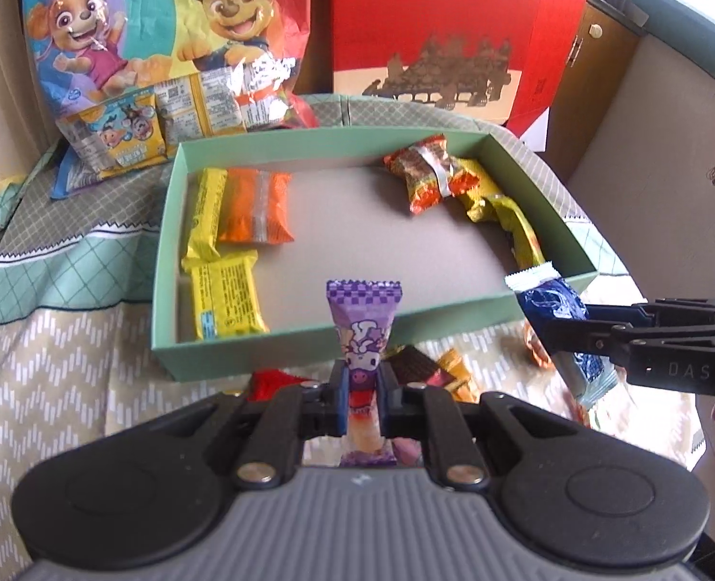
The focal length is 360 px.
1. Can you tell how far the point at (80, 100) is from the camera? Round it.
11 inches
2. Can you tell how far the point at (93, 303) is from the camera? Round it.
10 inches
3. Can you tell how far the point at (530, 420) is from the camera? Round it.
3 inches
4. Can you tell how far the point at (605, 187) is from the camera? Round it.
45 inches
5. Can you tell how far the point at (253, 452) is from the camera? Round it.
3 inches
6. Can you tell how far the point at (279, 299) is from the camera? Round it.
12 inches
